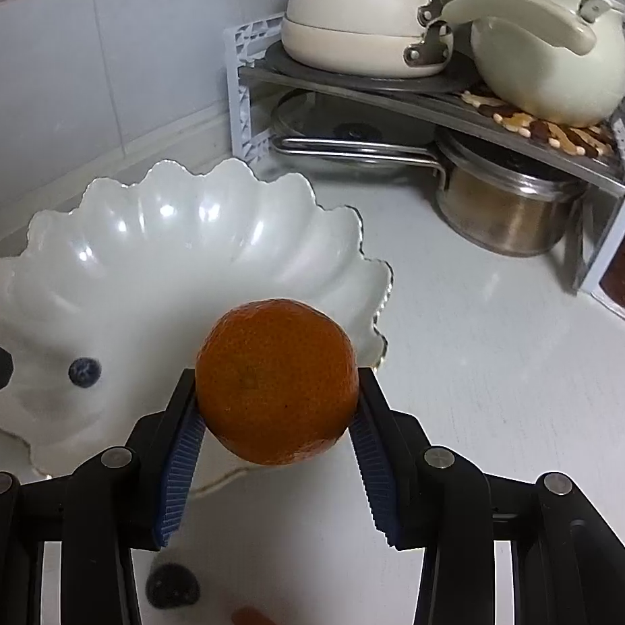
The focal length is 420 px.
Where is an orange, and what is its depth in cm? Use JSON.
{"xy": [278, 380], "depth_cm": 9.2}
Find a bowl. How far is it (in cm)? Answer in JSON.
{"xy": [163, 222], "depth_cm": 34.8}
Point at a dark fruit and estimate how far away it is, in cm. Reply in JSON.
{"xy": [173, 586], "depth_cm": 15.7}
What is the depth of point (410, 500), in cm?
6.2
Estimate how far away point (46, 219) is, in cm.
30.1
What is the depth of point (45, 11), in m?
0.266
